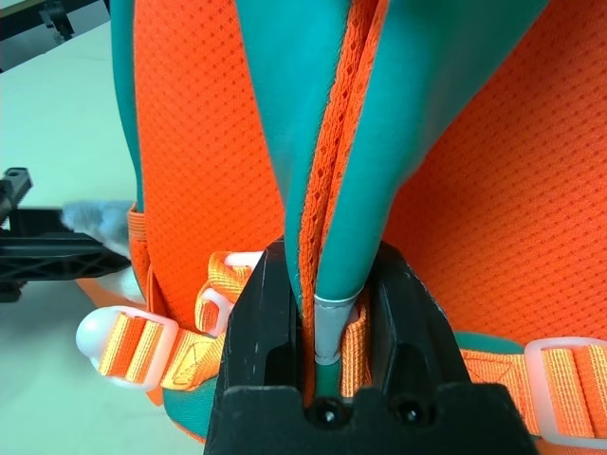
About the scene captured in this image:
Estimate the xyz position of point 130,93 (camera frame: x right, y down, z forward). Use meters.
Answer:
(-0.061, -0.049, 0.135)

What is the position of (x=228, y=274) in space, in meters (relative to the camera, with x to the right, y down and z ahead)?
(-0.025, 0.017, 0.133)

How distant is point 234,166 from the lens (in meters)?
0.127

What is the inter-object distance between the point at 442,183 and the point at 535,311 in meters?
0.056

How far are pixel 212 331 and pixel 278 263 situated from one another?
0.202ft

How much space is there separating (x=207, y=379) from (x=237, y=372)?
85 mm

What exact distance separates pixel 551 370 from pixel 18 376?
0.299m

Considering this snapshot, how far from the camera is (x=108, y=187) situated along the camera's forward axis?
1.259 ft

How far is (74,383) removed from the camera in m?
0.235

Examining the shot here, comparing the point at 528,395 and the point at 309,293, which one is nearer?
the point at 309,293

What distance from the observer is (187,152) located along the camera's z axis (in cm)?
13.0

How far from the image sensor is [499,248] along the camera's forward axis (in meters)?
0.115

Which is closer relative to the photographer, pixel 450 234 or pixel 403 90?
pixel 403 90

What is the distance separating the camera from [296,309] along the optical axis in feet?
0.277

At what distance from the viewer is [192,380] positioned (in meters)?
0.144

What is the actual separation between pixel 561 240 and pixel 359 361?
0.236ft

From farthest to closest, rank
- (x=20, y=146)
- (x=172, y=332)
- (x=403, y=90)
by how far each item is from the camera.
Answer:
(x=20, y=146), (x=172, y=332), (x=403, y=90)

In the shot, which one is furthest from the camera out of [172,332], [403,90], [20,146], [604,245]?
[20,146]

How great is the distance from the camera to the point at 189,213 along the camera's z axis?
141 millimetres

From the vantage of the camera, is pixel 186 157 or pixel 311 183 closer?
pixel 311 183

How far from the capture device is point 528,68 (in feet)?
0.307

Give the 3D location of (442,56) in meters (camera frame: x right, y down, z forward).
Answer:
(0.026, -0.030, 0.066)

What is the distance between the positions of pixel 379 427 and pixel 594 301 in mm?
101
